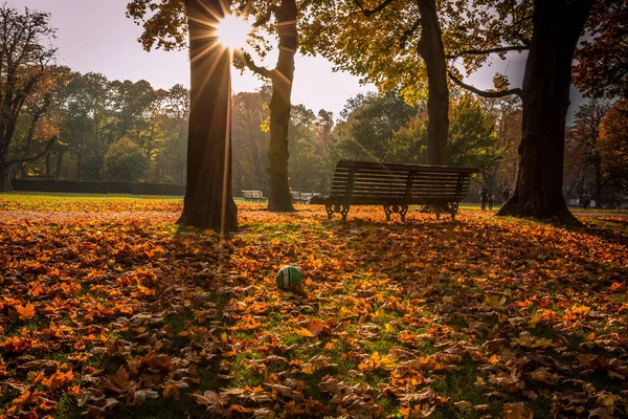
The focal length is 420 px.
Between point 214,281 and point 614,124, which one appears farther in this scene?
point 614,124

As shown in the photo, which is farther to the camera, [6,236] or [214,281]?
[6,236]

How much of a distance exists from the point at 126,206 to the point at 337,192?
1068cm

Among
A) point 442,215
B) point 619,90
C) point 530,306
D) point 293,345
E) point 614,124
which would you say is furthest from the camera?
point 614,124

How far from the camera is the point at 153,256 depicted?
19.4 feet

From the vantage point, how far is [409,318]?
4.20m

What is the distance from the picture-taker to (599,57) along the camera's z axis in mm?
19359

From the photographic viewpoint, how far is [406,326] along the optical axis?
13.4 feet

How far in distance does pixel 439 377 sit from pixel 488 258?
4.29m

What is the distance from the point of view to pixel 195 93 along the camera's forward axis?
8.64m

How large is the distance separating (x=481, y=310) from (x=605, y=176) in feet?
183

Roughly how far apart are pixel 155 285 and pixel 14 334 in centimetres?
157

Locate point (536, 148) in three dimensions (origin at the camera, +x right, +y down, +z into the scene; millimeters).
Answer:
(6213, -1711, 11695)

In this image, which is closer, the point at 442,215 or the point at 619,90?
the point at 442,215

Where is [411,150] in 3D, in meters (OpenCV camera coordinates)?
(9.13, -5.52, 39.06)

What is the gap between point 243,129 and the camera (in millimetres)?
59844

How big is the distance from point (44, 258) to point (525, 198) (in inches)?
451

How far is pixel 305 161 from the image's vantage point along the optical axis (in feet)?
185

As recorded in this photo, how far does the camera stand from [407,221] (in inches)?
424

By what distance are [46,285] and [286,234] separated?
4.42 meters

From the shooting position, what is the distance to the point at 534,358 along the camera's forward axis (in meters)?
3.33

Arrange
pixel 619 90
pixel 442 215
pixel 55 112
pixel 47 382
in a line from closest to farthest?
1. pixel 47 382
2. pixel 442 215
3. pixel 619 90
4. pixel 55 112

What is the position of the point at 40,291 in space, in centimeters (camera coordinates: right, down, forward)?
(-280, 84, 429)
